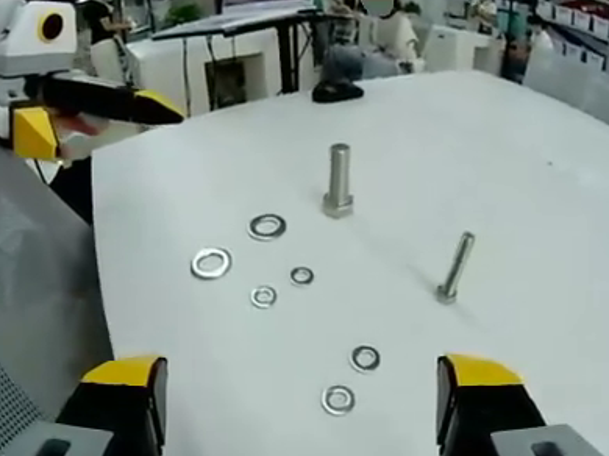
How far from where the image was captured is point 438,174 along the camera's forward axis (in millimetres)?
379

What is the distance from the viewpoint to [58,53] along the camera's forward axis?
194mm

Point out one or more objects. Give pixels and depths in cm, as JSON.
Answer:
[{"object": "small washers", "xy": [364, 358], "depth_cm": 19.6}]

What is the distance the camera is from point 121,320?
211 mm

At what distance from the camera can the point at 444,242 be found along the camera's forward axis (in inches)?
11.05

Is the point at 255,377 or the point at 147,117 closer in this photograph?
the point at 255,377

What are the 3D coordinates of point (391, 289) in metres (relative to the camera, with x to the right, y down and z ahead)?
(0.066, 0.047, 0.240)

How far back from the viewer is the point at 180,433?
152 millimetres

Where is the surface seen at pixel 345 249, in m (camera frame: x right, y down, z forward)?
(0.035, 0.018, 0.277)

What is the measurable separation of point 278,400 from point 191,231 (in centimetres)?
17.9

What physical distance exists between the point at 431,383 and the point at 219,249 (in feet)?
0.648

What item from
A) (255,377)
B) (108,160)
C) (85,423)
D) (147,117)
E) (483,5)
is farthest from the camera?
(483,5)

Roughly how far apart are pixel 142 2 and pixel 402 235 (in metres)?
5.062

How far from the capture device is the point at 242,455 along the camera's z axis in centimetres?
14.5

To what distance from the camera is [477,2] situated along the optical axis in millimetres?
3212

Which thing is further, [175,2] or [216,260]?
[175,2]

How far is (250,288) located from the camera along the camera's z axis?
0.243 m

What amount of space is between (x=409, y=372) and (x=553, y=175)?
40.0cm
